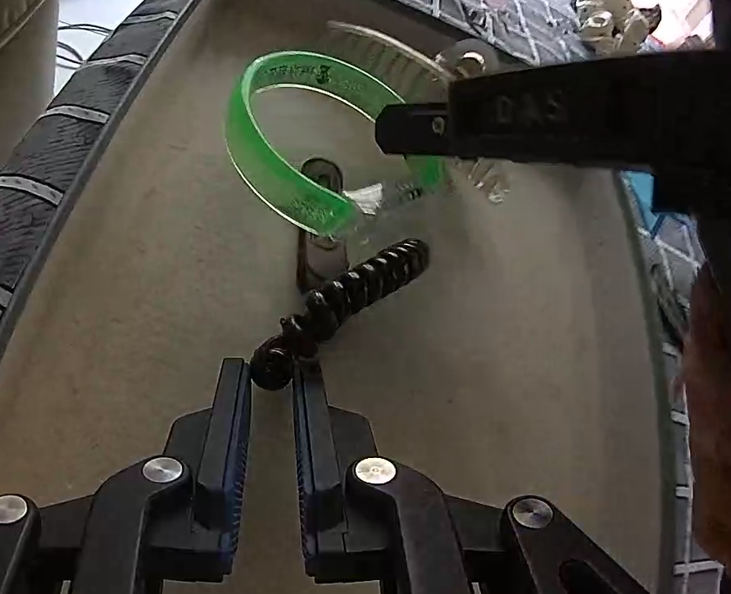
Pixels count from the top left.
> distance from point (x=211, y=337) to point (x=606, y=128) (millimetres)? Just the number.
113
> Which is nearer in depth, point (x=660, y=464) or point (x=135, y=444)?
point (x=135, y=444)
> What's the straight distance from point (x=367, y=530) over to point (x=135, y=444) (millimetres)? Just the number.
74
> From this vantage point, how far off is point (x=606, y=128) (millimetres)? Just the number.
72
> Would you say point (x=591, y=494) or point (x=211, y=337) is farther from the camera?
point (x=591, y=494)
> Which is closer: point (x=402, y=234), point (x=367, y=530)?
point (x=367, y=530)
